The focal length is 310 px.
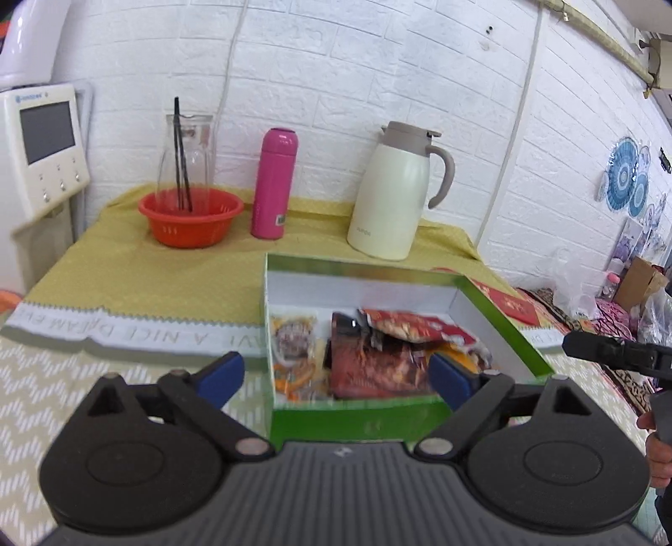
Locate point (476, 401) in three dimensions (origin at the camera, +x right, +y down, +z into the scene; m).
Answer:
(0.036, 0.034, 0.077)

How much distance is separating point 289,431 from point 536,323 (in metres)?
0.498

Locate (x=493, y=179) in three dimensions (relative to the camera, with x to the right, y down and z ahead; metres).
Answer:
(0.376, -0.256, 0.712)

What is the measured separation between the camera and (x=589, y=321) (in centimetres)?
78.3

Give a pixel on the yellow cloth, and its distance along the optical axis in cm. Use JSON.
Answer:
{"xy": [139, 277], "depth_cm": 35.2}

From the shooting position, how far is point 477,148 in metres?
0.660

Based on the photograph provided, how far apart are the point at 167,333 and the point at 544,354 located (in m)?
0.523

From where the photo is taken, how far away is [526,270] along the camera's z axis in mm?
905

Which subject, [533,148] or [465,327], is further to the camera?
[533,148]

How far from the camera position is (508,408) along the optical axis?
0.269 ft

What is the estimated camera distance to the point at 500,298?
22.27 inches

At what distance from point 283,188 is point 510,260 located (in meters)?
0.705

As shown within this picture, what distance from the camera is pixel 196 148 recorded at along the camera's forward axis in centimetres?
41.9

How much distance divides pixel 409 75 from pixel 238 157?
0.388 meters

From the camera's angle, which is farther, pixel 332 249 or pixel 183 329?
pixel 332 249

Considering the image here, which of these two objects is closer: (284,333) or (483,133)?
(284,333)

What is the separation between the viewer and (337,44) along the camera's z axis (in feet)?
1.572

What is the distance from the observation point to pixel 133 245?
41.3cm
